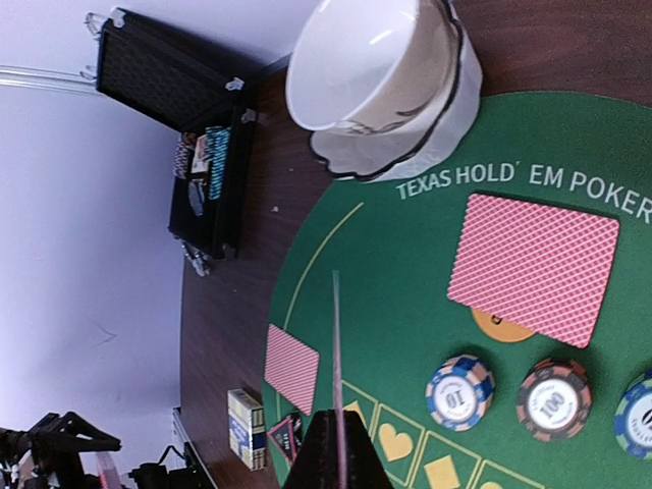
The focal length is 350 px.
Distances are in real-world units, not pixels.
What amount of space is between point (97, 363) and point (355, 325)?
2.205ft

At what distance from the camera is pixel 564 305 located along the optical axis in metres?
0.142

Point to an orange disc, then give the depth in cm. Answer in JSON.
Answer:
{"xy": [498, 328], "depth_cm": 17.0}

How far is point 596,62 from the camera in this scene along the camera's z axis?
0.130 metres

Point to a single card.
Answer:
(335,357)

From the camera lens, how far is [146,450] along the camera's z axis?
27.27 inches

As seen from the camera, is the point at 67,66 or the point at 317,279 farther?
the point at 67,66

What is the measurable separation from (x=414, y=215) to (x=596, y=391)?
156 mm

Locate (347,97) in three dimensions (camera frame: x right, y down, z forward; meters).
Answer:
(0.011, -0.092, 0.207)

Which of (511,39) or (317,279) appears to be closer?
(511,39)

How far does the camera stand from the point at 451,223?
203 mm

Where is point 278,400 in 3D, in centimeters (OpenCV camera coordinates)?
(-5.7, 17.1, 34.4)

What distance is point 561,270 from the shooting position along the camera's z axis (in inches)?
5.71

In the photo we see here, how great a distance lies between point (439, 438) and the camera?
7.56 inches

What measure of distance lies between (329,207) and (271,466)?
31.8 cm

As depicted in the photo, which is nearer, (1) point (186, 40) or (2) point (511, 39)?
(2) point (511, 39)

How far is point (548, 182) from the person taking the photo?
0.156m

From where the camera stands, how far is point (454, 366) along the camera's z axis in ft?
0.585

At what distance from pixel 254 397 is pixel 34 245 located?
53.7 cm
